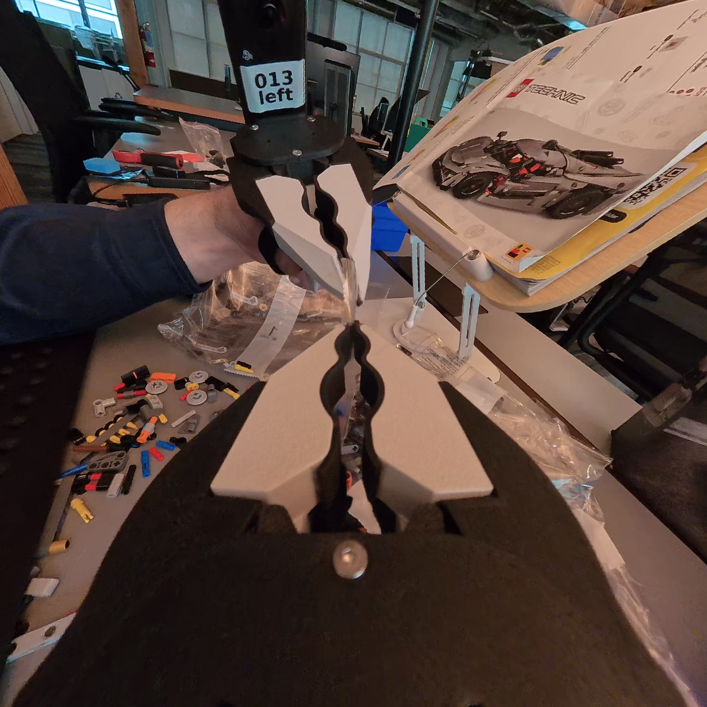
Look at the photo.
which one closer to camera, the instruction booklet at (x=535, y=172) or the tilted wooden stand at (x=573, y=291)?
Answer:
The tilted wooden stand.
Under 4 in from the camera, the surface at (x=247, y=49)?
Answer:
No.
What's the z-distance of the surface at (x=137, y=320) from the camera?
Answer:
14.9 in.
